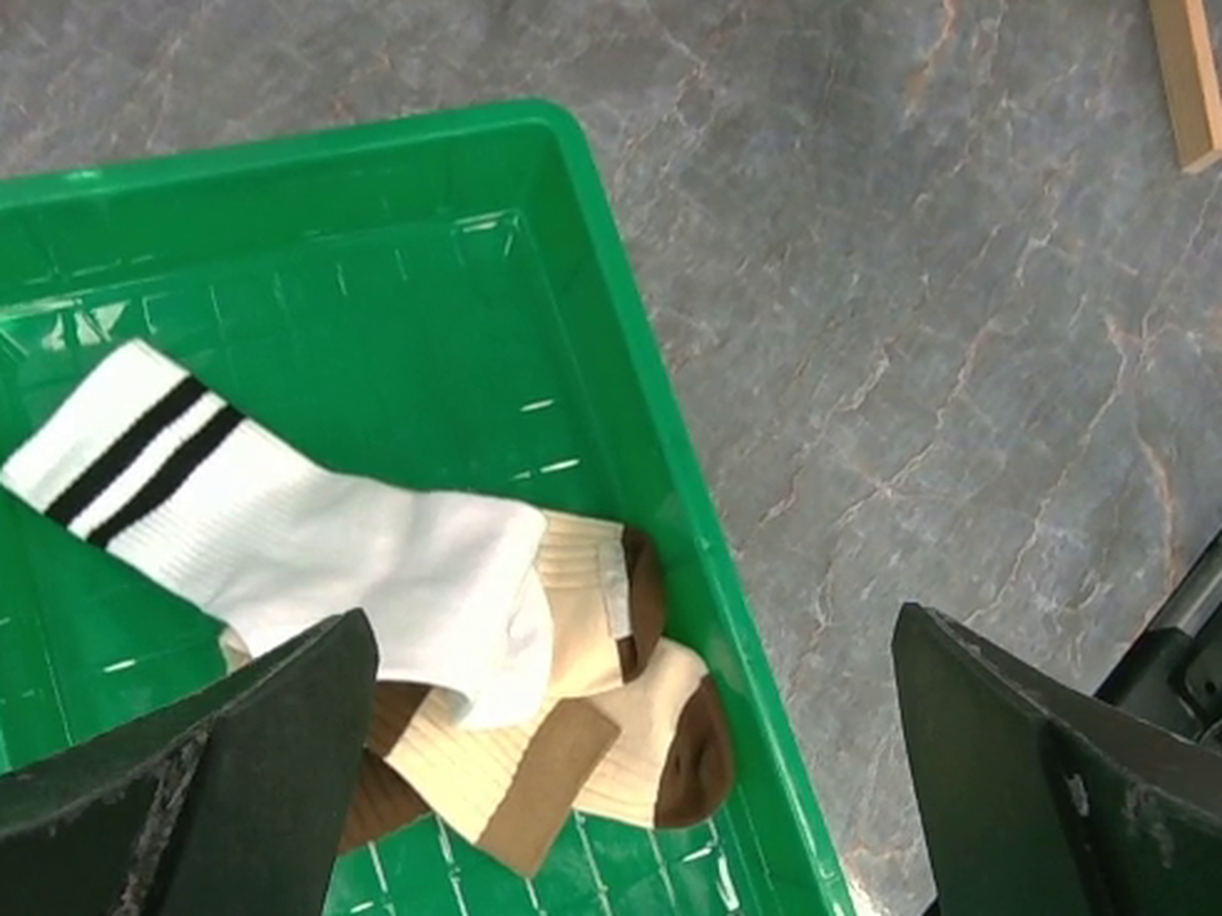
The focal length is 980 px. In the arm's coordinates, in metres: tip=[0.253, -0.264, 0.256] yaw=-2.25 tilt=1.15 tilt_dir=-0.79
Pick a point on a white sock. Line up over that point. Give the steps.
White sock: pixel (145, 464)
Spot straight below the gripper: (501, 712)
Gap right in the image: about -0.129 m
Gap up in the image: about 0.088 m
Image right, in the arm's axes = (cos(yaw), sin(yaw)) = (cos(-2.25), sin(-2.25)) = (-0.628, -0.778)
Image up, in the arm's axes = (-sin(yaw), cos(yaw)) = (0.778, -0.628)
Move = gap right * image right + gap up * image up = -0.129 * (-0.628, -0.778) + 0.088 * (0.778, -0.628) = (0.149, 0.045) m
Goal = tip + move = (0.253, -0.264) + (0.149, 0.045) = (0.402, -0.219) m
Distance to move = sqrt(0.149^2 + 0.045^2) = 0.156 m
Lined up before the move (within 0.02 m)? 0.156 >= 0.02, so no
